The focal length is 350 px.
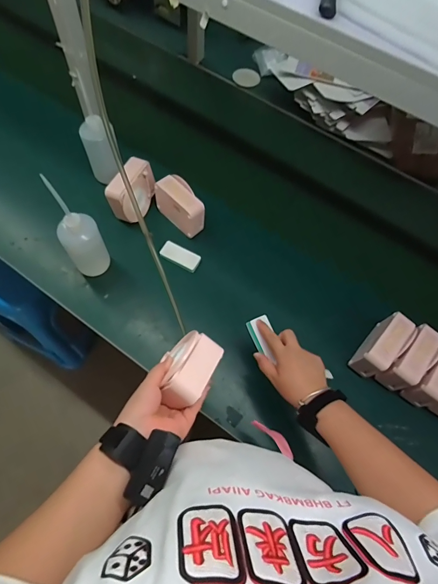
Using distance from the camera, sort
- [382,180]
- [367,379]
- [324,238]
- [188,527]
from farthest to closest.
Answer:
[382,180] → [324,238] → [367,379] → [188,527]

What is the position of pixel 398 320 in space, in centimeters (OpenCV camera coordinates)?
(34.3, 5.4, 67.5)

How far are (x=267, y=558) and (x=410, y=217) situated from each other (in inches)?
40.75

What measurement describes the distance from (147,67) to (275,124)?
2.273ft

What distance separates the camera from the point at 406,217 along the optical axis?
1.037 meters

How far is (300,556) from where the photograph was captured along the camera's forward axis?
0.234m

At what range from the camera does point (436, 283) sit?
1.060 m

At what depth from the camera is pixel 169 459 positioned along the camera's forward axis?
1.167ft

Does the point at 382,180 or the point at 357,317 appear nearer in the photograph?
the point at 357,317

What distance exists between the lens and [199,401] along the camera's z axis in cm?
46.2

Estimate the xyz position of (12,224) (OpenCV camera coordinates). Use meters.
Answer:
(-0.490, -0.160, 0.828)

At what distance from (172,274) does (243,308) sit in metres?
0.181

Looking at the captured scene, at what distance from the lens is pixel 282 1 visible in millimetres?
493

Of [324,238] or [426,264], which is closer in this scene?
[324,238]

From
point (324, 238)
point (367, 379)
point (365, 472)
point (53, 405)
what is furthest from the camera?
point (53, 405)

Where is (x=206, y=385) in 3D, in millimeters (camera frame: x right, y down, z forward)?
(-17, 126, 472)

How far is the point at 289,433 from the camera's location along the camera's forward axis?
0.669 m

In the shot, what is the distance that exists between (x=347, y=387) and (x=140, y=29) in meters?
1.354

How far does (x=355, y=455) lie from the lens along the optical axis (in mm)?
475

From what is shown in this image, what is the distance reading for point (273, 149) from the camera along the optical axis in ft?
4.186

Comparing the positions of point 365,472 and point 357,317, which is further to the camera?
point 357,317

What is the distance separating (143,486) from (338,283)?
2.071 ft

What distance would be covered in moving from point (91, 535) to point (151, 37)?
4.788ft
